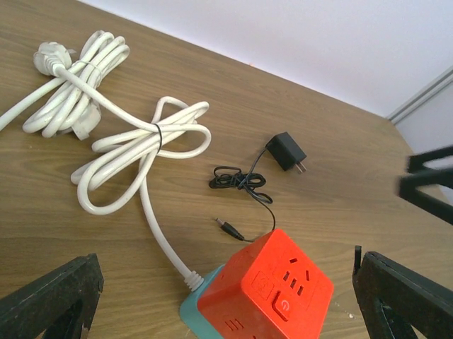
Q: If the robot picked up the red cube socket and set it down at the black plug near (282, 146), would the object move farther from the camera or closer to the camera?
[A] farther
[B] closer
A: [A]
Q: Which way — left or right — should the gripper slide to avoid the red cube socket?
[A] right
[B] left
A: [B]
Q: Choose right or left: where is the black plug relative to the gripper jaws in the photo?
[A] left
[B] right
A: [B]
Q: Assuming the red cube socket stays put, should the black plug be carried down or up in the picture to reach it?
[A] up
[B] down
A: [B]
